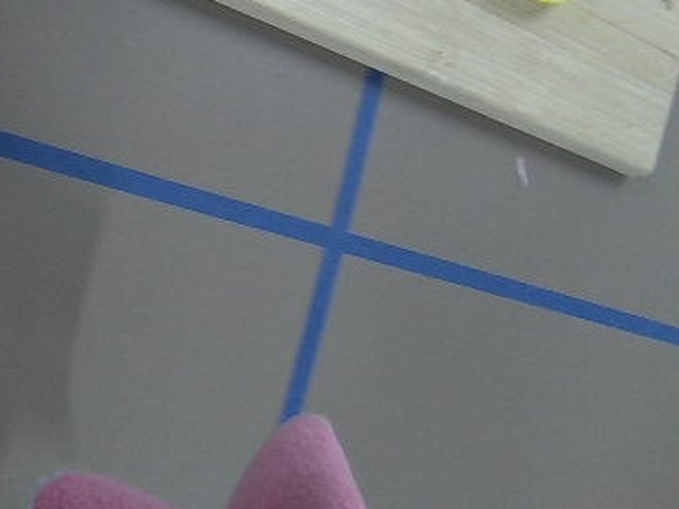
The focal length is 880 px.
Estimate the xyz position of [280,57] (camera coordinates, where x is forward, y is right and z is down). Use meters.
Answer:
(0.396, -0.027, -0.088)

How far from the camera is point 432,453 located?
443 millimetres

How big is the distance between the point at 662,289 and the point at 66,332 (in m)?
0.333

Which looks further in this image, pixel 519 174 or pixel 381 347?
pixel 519 174

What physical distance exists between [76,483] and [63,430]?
188mm

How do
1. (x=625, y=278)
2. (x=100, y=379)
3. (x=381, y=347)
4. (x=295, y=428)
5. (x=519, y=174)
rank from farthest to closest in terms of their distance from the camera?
(x=625, y=278)
(x=519, y=174)
(x=381, y=347)
(x=100, y=379)
(x=295, y=428)

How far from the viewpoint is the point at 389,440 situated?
0.431 m

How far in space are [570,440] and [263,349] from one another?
0.191m

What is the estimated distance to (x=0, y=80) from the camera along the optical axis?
0.340 meters

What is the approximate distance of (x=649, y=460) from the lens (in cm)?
51.3

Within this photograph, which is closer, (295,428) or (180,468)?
(295,428)

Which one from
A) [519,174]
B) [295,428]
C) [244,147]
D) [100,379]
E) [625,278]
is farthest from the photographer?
[625,278]

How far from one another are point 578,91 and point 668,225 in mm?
105

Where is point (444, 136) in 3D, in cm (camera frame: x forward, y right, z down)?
(44.0, 5.0, -5.7)

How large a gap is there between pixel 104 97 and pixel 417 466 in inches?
9.17

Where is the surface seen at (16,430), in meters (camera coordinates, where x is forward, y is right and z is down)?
(0.346, -0.132, 0.072)

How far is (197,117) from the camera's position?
0.379m

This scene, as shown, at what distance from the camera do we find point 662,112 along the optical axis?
1.604ft

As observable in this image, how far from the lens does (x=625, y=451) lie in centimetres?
50.5

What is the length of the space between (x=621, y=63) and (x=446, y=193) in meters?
0.119

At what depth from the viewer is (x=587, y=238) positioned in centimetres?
48.5

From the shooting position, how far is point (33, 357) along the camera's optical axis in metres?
0.348

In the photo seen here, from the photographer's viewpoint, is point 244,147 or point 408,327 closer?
point 244,147
